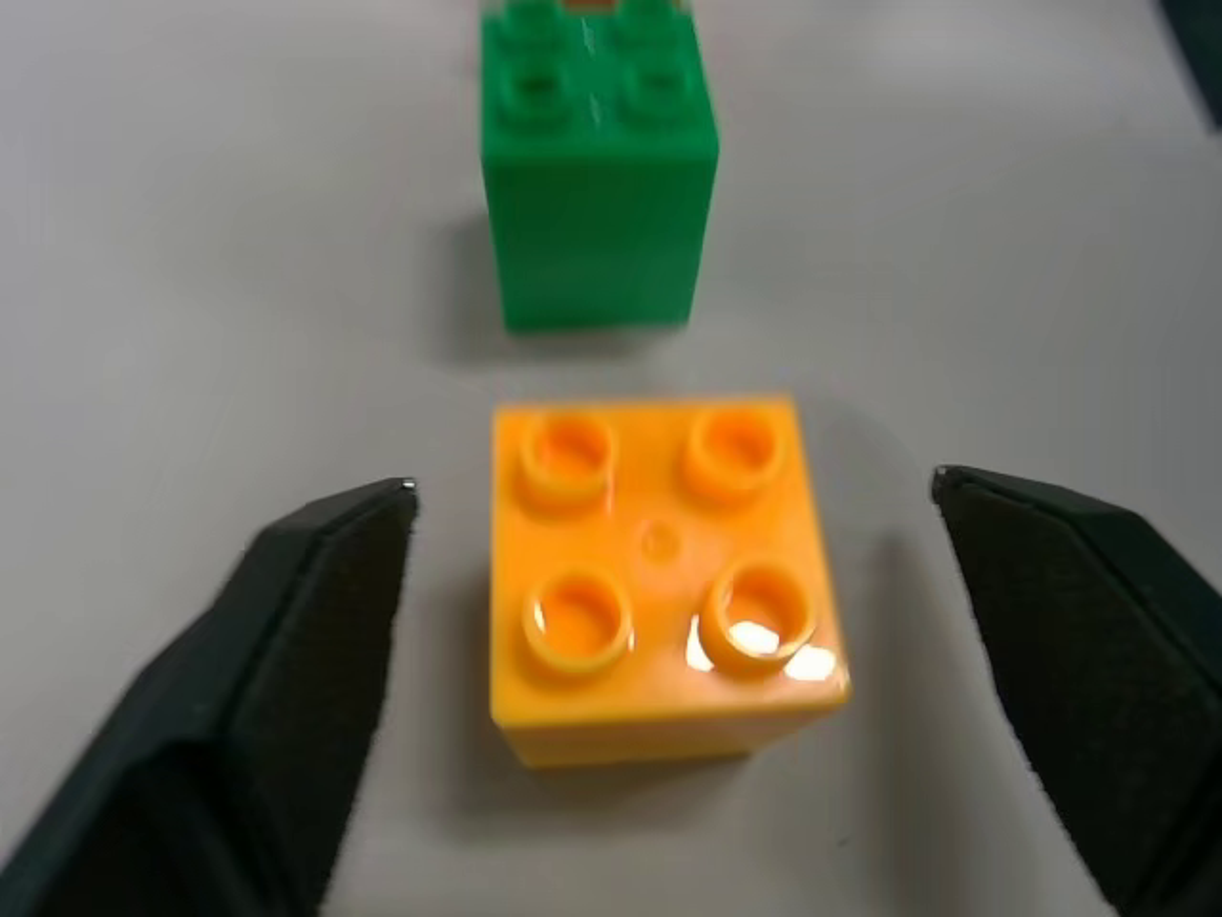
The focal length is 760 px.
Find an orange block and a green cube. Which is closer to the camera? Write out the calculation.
Orange block: at (669, 629), depth ≈ 7.8 cm
Green cube: at (600, 128), depth ≈ 10.1 cm
Compare the depths: 7.8 < 10.1
Answer: orange block
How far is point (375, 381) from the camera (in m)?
0.124
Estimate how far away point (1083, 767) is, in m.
0.070
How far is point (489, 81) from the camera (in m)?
0.104
